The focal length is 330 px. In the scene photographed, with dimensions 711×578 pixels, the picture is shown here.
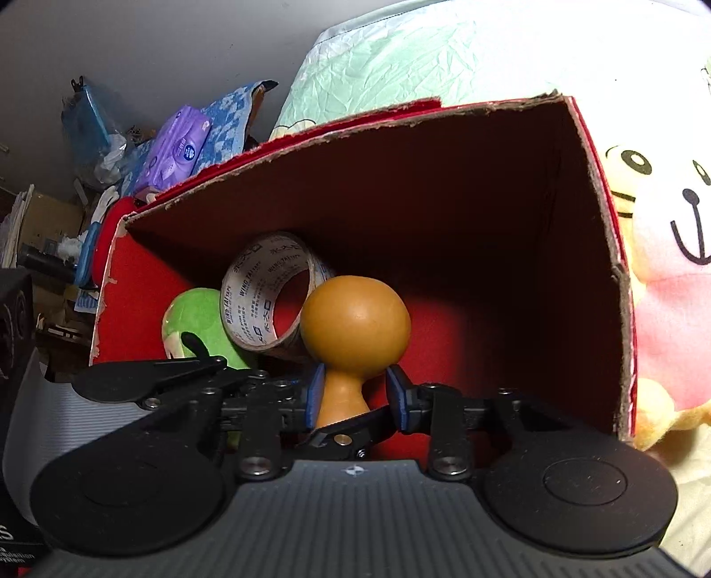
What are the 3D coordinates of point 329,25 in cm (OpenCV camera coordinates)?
(-4.0, -39.9, 38.7)

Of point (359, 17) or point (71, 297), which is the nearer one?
point (359, 17)

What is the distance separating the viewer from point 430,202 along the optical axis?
6.15 inches

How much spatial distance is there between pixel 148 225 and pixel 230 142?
266mm

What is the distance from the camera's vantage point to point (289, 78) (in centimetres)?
49.9

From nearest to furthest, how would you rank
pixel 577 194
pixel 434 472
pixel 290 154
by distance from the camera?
pixel 434 472
pixel 577 194
pixel 290 154

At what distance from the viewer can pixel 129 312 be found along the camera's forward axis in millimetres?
203

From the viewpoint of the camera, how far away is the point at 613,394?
6.2cm

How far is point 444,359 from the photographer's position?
0.644 feet

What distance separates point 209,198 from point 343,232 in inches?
3.24

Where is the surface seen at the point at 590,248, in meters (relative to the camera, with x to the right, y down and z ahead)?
(0.073, -0.012, 0.084)

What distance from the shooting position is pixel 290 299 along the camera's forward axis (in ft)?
0.846

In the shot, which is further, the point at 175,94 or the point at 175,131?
the point at 175,94

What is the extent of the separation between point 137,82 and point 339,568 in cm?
82.4

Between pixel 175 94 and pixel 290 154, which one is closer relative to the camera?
pixel 290 154

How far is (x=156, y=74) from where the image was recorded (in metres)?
0.489

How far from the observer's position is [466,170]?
12.9 centimetres

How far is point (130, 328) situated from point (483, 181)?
0.245m

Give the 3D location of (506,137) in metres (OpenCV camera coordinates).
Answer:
(0.057, -0.056, 0.106)

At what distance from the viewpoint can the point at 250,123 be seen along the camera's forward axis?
1.406 ft

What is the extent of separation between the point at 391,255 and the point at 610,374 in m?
0.169

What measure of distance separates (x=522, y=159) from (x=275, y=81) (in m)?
0.555

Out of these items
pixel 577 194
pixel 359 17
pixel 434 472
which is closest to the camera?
pixel 434 472
